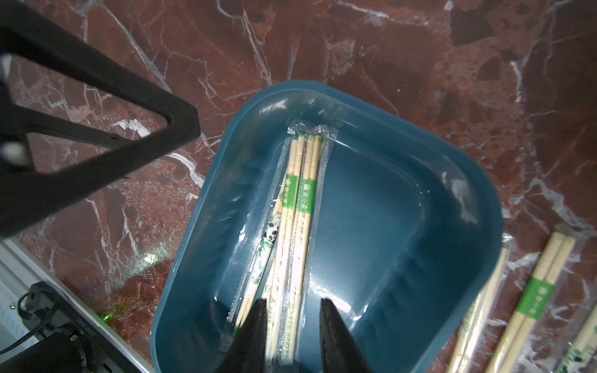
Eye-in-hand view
Is the gripper lined up with the blue tray located at (409,241) to within 2 inches? Yes or no?
no
What is the remaining forward travel for the fingers to reach the blue tray located at (409,241)? Measure in inches. A rough figure will do.
3 inches
